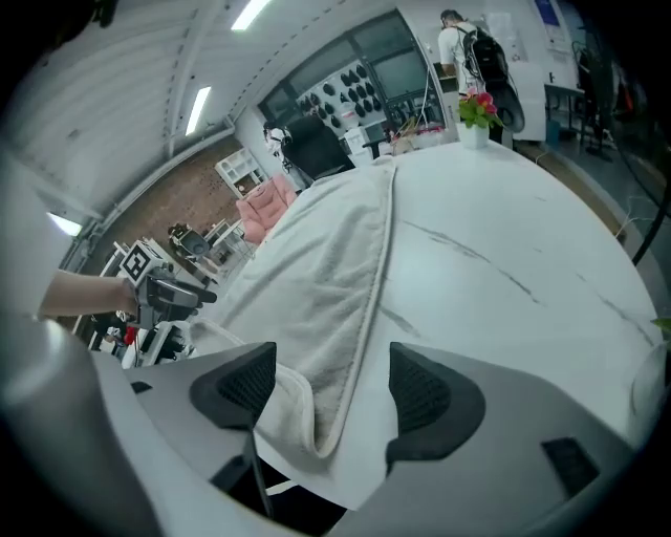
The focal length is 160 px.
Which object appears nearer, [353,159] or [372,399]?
[372,399]

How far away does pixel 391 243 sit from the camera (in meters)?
0.20

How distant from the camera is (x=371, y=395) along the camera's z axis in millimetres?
102

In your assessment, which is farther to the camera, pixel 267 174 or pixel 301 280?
pixel 267 174

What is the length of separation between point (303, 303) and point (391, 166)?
444 mm

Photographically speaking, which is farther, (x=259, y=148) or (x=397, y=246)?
(x=259, y=148)

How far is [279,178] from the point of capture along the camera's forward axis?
163.8 cm

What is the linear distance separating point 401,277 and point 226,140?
210.32 inches

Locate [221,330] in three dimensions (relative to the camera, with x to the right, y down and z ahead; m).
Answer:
(-0.148, 0.088, 0.177)

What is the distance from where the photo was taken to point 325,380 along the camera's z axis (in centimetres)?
12.1

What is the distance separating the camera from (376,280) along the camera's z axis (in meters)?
0.17

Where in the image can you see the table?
(502,240)

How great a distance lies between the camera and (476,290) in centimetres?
11.5

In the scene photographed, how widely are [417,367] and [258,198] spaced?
2.01 m

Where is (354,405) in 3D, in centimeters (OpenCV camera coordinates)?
(1.7, 11.1, 10.1)

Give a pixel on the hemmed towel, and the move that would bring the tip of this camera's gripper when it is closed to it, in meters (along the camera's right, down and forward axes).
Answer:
(316, 283), offset (-0.016, -0.028, 0.104)

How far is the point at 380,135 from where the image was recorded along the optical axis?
2588 mm

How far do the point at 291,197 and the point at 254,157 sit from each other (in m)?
3.64

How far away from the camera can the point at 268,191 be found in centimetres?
165.9
